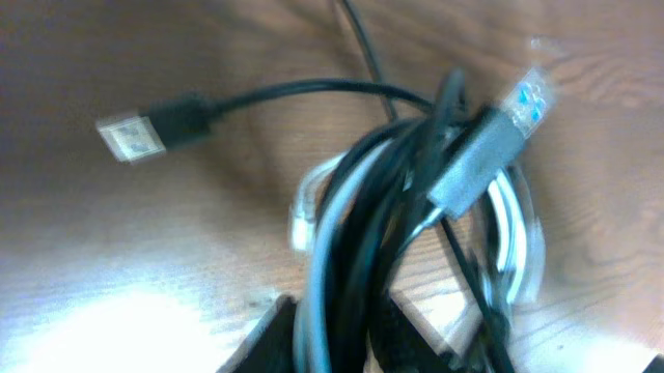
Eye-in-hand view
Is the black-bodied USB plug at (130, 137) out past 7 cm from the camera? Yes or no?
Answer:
yes
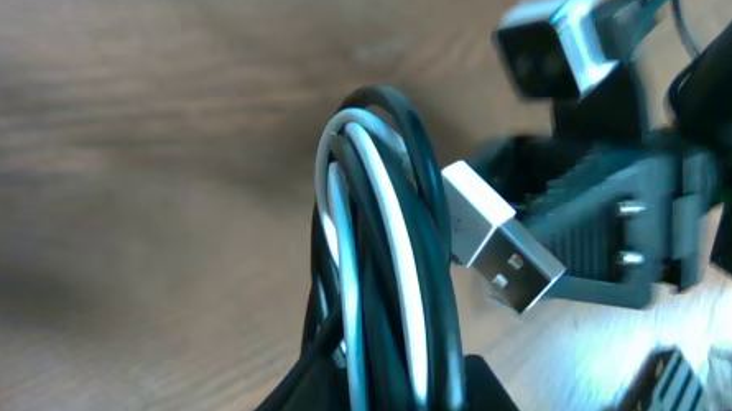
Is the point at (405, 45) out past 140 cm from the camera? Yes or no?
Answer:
no
